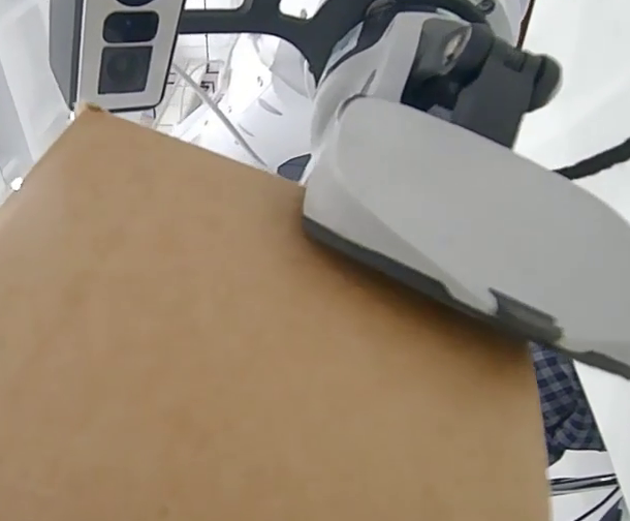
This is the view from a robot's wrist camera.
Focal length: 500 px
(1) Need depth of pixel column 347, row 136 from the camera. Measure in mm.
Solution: About 83 mm.
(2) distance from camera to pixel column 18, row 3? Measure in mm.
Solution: About 4643 mm.
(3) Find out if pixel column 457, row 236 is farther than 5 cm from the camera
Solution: Yep.
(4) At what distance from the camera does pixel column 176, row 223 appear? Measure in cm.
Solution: About 7.4 cm.
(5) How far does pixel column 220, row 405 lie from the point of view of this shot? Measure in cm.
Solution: About 5.9 cm.
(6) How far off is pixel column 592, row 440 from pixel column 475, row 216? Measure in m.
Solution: About 0.688 m.
